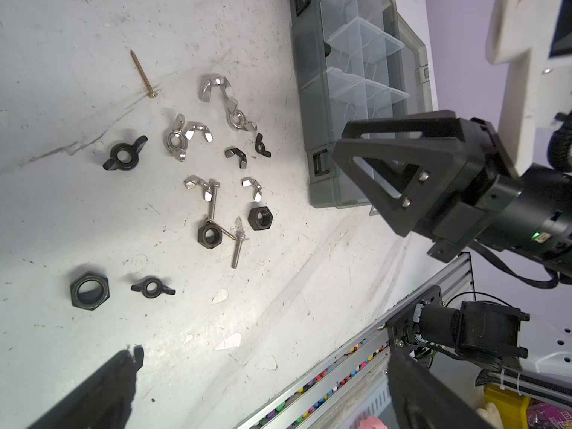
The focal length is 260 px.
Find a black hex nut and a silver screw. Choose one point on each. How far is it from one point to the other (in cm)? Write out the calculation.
Black hex nut: at (86, 301), depth ≈ 19.2 cm
Silver screw: at (239, 236), depth ≈ 27.0 cm
Difference in the image plane ≈ 11.5 cm
Depth difference = 27.0 − 19.2 = 7.8 cm
Distance = √(difference in the image plane² + depth difference²) = √(11.5² + 7.8²) = 13.9 cm
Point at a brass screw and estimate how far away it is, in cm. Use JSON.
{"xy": [151, 93], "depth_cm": 22.8}
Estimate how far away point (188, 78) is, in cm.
25.0
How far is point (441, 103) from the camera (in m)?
0.633
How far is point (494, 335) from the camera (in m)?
0.368
